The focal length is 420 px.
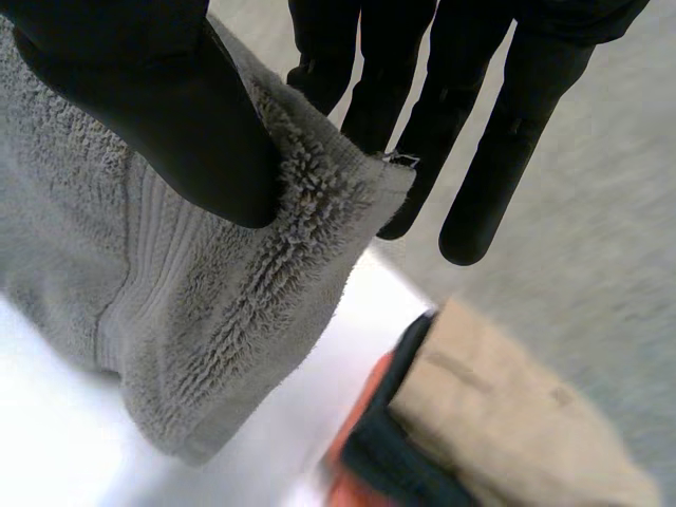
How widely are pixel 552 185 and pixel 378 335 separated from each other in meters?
0.33

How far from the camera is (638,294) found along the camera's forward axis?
583 mm

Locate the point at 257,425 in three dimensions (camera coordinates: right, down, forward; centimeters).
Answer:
(-6.8, 15.5, 36.7)

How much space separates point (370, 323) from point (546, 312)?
0.965 ft

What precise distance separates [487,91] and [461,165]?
0.369 feet

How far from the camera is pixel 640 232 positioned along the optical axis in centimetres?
56.0

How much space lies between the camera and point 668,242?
1.797 ft

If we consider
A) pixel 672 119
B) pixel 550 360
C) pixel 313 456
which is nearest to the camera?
pixel 313 456

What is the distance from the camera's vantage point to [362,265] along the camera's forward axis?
0.69 metres

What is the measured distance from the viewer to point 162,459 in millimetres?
307

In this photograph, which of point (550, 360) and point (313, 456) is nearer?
point (313, 456)

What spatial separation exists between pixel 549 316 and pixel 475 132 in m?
0.31

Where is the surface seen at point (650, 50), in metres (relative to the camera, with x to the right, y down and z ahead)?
(0.384, -0.243, 0.502)

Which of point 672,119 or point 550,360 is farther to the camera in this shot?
point 550,360

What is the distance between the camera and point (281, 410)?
15.36 inches

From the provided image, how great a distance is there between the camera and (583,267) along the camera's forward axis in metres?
0.61

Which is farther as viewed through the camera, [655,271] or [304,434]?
[655,271]

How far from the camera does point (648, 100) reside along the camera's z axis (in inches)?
20.22

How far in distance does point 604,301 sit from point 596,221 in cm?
12.3

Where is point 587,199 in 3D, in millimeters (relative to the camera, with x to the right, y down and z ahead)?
(356, -72, 580)

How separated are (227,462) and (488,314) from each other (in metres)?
0.50

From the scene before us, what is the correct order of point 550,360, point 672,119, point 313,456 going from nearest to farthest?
point 313,456 < point 672,119 < point 550,360

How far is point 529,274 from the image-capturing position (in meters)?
0.65
